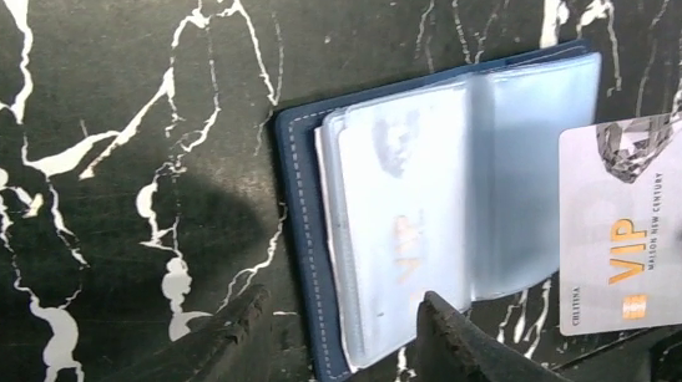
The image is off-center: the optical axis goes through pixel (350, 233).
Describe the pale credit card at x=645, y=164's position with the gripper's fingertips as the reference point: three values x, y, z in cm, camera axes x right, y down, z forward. (9.9, -4.0, 2.7)
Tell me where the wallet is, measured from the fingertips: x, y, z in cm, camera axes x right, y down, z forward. (2.7, -4.4, 3.8)
